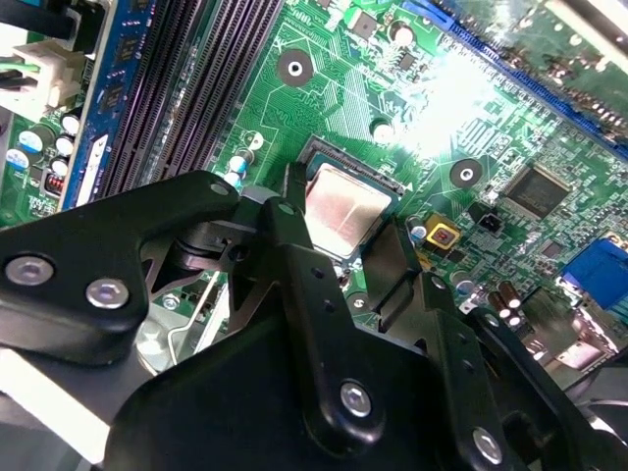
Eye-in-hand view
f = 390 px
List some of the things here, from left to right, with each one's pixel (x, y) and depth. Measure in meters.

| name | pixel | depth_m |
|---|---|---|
| white cable connector | [58, 78] | 0.116 |
| blue RAM stick | [120, 58] | 0.109 |
| green motherboard | [522, 191] | 0.152 |

